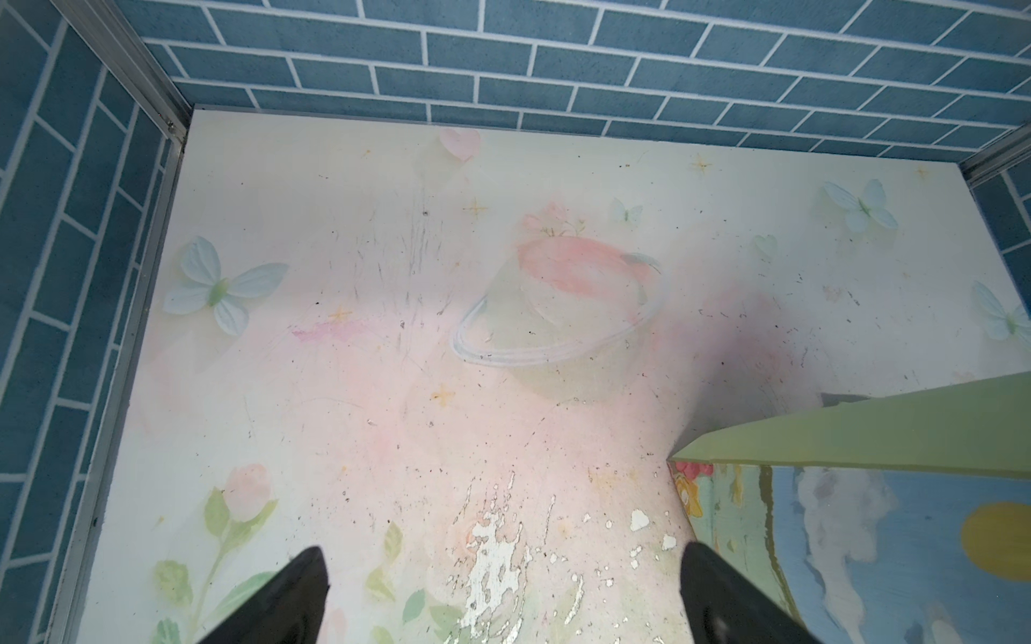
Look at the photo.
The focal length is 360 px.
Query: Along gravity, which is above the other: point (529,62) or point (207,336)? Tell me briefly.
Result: It's point (529,62).
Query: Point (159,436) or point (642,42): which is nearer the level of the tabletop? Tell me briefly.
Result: Point (159,436) is lower.
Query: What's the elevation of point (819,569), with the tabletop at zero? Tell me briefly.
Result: It's 15.9cm up.
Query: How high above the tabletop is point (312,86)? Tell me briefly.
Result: Its height is 1.6cm.
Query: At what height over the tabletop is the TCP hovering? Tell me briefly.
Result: I'd estimate 27.1cm.
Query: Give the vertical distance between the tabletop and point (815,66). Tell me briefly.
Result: Its height is 10.5cm.
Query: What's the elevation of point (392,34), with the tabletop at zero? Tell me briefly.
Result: It's 8.3cm up.
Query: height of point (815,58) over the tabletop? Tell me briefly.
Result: It's 11.2cm up.
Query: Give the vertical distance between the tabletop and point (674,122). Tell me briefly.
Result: Its height is 1.8cm.
